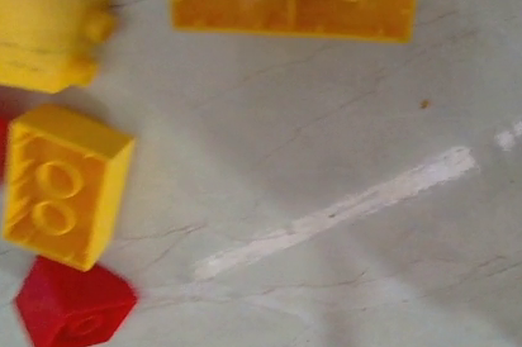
1. Would the centre of the photo get closer to the red wedge if the red wedge were nudged slightly leftward?
no
2. Tapping the red wedge on its right edge sends it which way, toward the centre or away from the centre of the image?
away from the centre
3. Which is safer from a crop that removes the bottom part of the photo, the orange two-stud brick located at (63, 185) or the red wedge?
the orange two-stud brick
